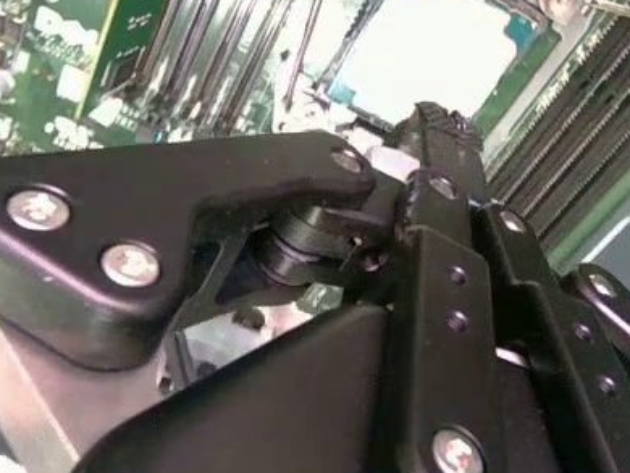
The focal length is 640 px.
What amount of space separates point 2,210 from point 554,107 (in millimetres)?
176

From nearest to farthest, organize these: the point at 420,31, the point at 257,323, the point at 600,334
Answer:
the point at 600,334, the point at 420,31, the point at 257,323

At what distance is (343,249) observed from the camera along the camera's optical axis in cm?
11.2

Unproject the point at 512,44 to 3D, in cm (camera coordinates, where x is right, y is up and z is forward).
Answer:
(5.9, 5.8, 18.3)

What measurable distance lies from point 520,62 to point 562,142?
0.035 meters

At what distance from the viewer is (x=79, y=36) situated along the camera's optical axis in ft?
0.686

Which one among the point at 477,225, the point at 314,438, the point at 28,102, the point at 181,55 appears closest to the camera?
the point at 314,438

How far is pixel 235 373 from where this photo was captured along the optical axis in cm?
7.1

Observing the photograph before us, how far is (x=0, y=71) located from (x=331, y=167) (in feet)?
0.523

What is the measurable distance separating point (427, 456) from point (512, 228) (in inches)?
2.78

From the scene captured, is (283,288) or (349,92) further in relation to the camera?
(349,92)

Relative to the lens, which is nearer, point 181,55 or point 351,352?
point 351,352

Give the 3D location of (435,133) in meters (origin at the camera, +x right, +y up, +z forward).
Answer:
(0.028, 0.024, 0.144)

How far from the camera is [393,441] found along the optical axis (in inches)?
2.52

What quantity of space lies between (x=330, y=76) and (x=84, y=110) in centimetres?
7.3

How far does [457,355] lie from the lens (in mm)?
76

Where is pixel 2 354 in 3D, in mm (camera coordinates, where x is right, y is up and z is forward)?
(-31, -12, 70)

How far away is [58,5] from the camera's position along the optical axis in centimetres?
20.3

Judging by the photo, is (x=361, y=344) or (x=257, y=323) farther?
(x=257, y=323)

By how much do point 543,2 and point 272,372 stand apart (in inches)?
5.90

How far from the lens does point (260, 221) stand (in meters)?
0.108

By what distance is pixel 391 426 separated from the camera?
6.6 cm

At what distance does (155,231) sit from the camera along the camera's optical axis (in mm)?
77
